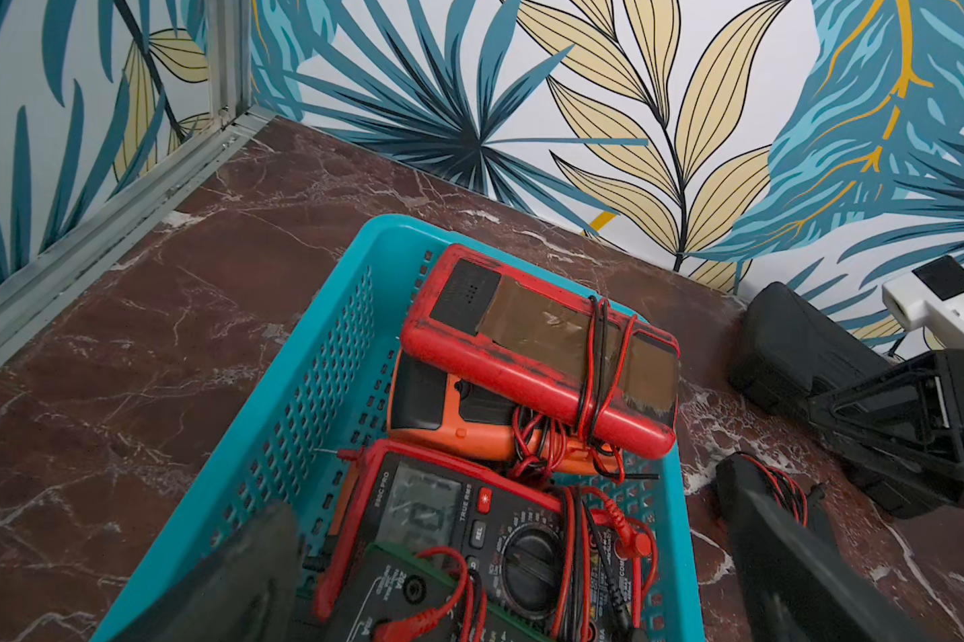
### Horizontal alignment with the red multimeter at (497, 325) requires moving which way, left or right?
left

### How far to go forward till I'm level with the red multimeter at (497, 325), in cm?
18.7

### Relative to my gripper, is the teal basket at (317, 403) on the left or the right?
left

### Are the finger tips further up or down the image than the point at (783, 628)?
up

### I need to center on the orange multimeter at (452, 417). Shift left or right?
left

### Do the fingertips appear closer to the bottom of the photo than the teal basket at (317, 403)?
yes

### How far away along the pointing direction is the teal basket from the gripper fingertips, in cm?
16.4

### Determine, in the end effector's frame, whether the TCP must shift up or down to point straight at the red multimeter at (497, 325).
down

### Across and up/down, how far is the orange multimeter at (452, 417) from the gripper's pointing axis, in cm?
4.2 left and 13.5 down

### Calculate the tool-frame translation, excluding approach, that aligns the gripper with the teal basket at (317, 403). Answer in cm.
13.1 left and 12.6 down

